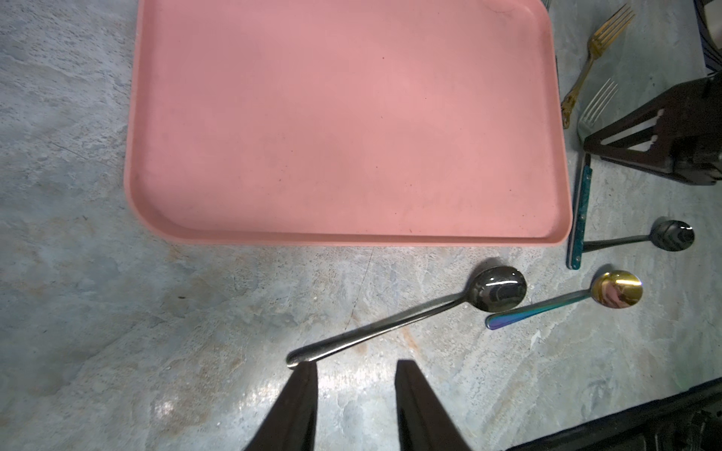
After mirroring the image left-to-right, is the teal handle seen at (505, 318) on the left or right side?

Left.

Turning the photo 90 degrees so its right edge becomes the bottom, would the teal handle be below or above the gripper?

Below.

